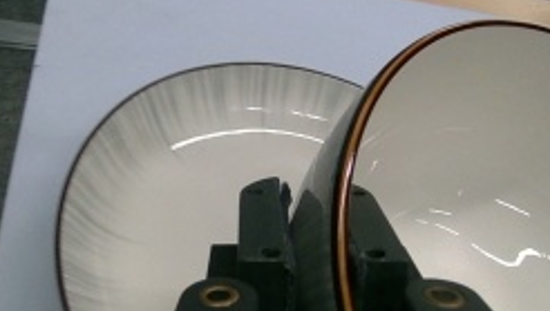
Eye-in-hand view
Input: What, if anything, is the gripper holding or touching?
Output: A brown-rimmed, bowl-like dish
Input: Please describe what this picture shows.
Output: A black gripper grasps the edge of a pale, glossy dish with a brown rim, while a white plate with a dark rim lies on a pale surface behind it.
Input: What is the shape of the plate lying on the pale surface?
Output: The plate is round.
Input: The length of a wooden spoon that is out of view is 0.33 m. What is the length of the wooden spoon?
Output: The wooden spoon is 0.33 m long.
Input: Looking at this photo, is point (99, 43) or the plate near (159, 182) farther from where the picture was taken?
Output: point (99, 43)
